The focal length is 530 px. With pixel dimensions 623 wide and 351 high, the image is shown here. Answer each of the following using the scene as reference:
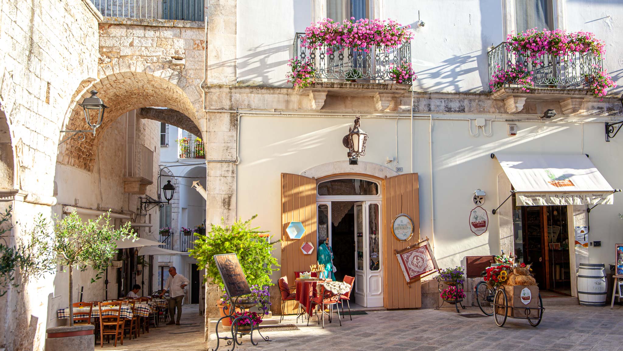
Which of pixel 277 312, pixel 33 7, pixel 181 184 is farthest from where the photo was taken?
pixel 181 184

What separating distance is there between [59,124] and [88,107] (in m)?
0.78

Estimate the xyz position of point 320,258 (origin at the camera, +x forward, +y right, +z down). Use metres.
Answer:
(8.88, 0.15, 1.37)

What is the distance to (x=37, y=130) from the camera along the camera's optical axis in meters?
6.69

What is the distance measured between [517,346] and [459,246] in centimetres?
313

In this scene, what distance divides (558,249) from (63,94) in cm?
947

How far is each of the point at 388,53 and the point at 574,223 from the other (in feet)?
15.1

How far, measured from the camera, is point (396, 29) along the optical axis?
891 cm

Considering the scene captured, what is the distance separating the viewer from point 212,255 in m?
7.73

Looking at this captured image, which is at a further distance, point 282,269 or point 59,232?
point 282,269

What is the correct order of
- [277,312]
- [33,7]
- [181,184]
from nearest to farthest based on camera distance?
[33,7] → [277,312] → [181,184]

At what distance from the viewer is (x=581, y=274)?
9320mm

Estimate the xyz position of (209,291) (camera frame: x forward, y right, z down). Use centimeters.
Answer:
(845, -161, 184)

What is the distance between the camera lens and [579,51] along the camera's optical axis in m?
9.50

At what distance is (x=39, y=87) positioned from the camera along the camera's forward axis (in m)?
6.70

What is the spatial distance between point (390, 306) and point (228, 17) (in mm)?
5548

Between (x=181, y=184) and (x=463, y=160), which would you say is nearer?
(x=463, y=160)

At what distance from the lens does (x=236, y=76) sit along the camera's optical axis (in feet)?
29.3

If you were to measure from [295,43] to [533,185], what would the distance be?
4696 mm

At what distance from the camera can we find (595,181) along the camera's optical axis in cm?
934

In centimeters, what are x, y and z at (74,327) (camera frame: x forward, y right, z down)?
(640, -285, 182)

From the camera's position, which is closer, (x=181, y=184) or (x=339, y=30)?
(x=339, y=30)

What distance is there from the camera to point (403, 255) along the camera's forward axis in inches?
356
